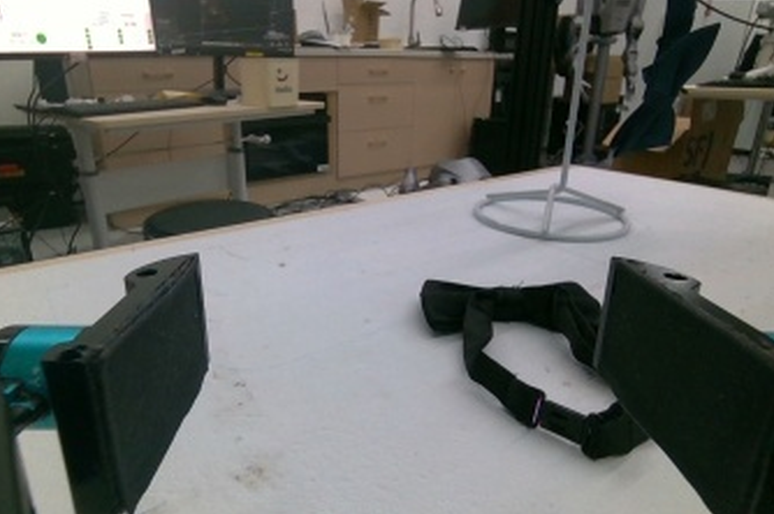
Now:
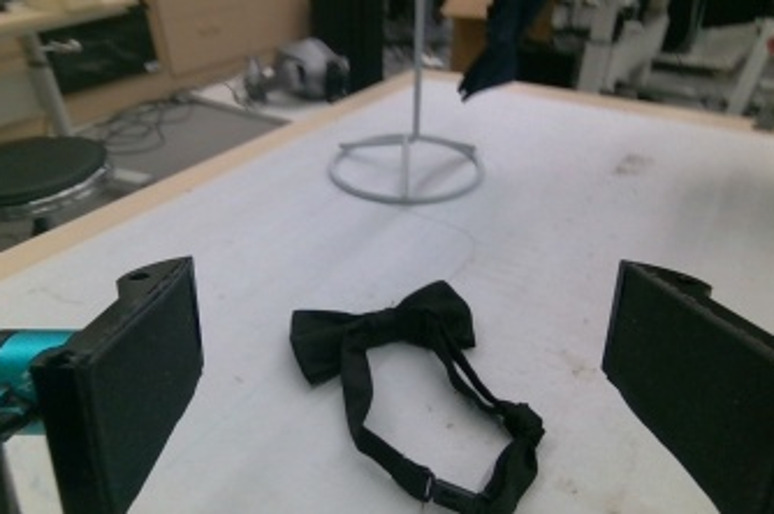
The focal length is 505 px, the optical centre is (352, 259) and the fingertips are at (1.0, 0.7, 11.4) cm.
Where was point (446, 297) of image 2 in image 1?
[577, 294]
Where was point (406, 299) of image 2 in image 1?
[535, 287]
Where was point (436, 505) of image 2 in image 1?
[543, 430]
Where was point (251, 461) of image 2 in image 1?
[369, 371]
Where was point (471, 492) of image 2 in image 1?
[583, 414]
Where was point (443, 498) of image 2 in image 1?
[552, 420]
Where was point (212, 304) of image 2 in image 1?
[354, 275]
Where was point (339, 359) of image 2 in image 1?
[463, 314]
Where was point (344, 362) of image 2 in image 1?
[467, 315]
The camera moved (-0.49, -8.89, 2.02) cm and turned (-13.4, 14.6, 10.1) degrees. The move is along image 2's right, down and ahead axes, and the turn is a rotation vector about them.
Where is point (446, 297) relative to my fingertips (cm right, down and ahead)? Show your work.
Match in image 1: (577, 294)
Lens distortion: small
Without the rotation = (577, 294) rotated by (13.4, -14.6, -10.1) degrees = (431, 150)
Disparity in y = 150 - 297 = -147 px
Pixels from centre = 150 - 259 = -109 px
Depth = (focal length * move down - pixels from centre * move ahead) / disparity = (505 * (-8.89) - (-109) * 2.02) / (-147) = (-4489.45 - (-220.18)) / (-147) = -4269.27 / (-147) = 29.0 cm
Right of the camera = (x - centre x) * depth / focal length = (446 - 352) * 29.0 / 505 = 5.4 cm
Down from the camera = (y - centre y) * depth / focal length = (297 - 259) * 29.0 / 505 = 2.2 cm
From the fingertips = (right, down, depth) - fingertips = (5.4, 2.2, 29.0) - (1.0, 0.7, 11.4) = (4.4, 1.5, 17.6) cm
Between the fingers? no
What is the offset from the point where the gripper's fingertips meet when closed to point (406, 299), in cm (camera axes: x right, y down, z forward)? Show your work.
Match in image 1: (535, 287)
Lens distortion: small
Without the rotation = (535, 287) rotated by (13.4, -14.6, -10.1) degrees = (393, 149)
Disparity in y = 149 - 299 = -150 px
Pixels from centre = 149 - 259 = -110 px
Depth = (focal length * move down - pixels from centre * move ahead) / disparity = (505 * (-8.89) - (-110) * 2.02) / (-150) = (-4489.45 - (-222.2)) / (-150) = -4267.25 / (-150) = 28.4 cm
Right of the camera = (x - centre x) * depth / focal length = (406 - 352) * 28.4 / 505 = 3.0 cm
Down from the camera = (y - centre y) * depth / focal length = (299 - 259) * 28.4 / 505 = 2.2 cm
From the fingertips = (right, down, depth) - fingertips = (3.0, 2.2, 28.4) - (1.0, 0.7, 11.4) = (2.0, 1.5, 17.0) cm
Between the fingers? no
